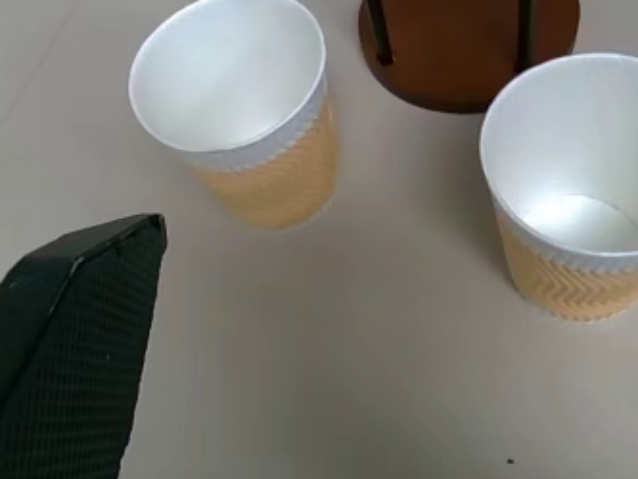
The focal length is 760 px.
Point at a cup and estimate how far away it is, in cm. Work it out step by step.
Pixel: (227, 85)
Edge pixels: (173, 17), (335, 175)
Apparent span = sqrt((335 - 173)^2 + (175 - 17)^2) = 226 px
Physical span: about 9.0 cm
Depth = focal length * physical span / apparent span = 760 * 9.0 / 226 = 30.3 cm
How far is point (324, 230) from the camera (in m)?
0.335
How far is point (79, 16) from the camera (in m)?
0.429
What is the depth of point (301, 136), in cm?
27.1
